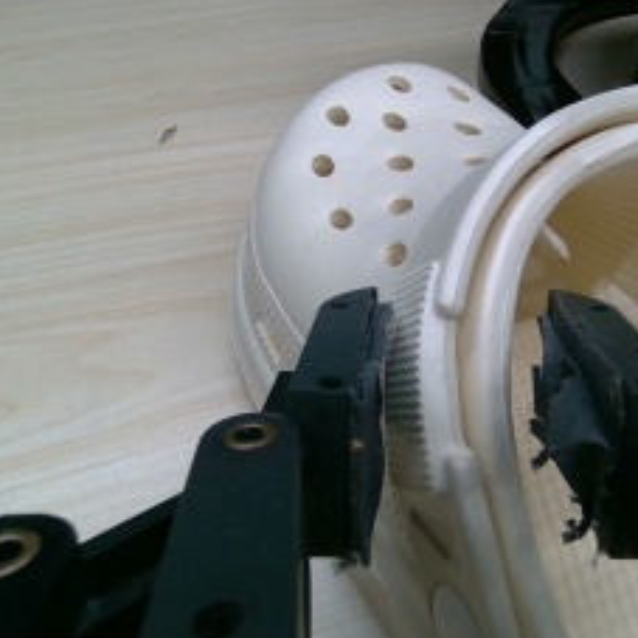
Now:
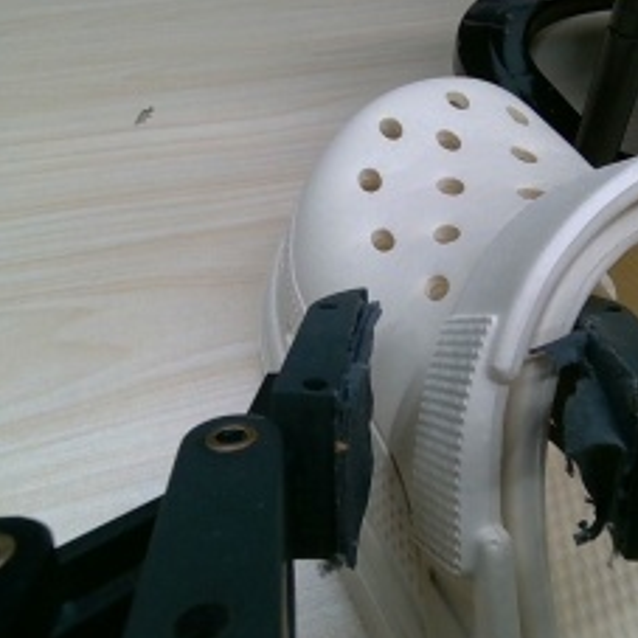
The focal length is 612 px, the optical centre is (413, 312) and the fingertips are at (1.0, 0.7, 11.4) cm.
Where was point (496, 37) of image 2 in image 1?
[519, 46]
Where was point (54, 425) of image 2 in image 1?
[80, 453]
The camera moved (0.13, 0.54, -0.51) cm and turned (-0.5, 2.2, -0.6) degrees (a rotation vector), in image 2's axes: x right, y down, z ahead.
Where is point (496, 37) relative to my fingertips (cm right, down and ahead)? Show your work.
In image 1: (519, 46)
Lens distortion: small
With the camera's turn undone = (519, 46) rotated by (0.5, -2.2, 0.6) degrees = (498, 42)
Disparity in y = 42 − 37 = 5 px, too small to triangulate
Depth by eye ≈ 32.5 cm
Right of the camera = (x − centre x) × depth / focal length = (496 − 413) × 32.5 / 612 = 4.4 cm
Down from the camera = (y − centre y) × depth / focal length = (37 − 312) × 32.5 / 612 = -14.6 cm
From the fingertips = (right, down, depth) − fingertips = (4.4, -14.6, 32.5) − (1.0, 0.7, 11.4) = (3.4, -15.3, 21.1) cm
Would the fingertips close on that exact spot? no
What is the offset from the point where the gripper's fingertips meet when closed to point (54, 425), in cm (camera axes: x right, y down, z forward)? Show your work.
In image 1: (80, 453)
Lens distortion: small
With the camera's turn undone = (80, 453) rotated by (0.5, -2.2, 0.6) degrees = (48, 447)
Disparity in y = 447 − 425 = 22 px
Pixels from centre = 447 − 312 = 135 px
Depth = (focal length × move down − pixels from centre × move ahead) / disparity = (612 × 0.54 − 135 × (-0.51)) / 22 = (330.48 − (-68.85)) / 22 = 399.33 / 22 = 18.2 cm
Right of the camera = (x − centre x) × depth / focal length = (54 − 413) × 18.2 / 612 = -10.7 cm
Down from the camera = (y − centre y) × depth / focal length = (425 − 312) × 18.2 / 612 = 3.4 cm
From the fingertips = (right, down, depth) − fingertips = (-10.7, 3.4, 18.2) − (1.0, 0.7, 11.4) = (-11.7, 2.7, 6.8) cm
Would the fingertips close on that exact spot? no
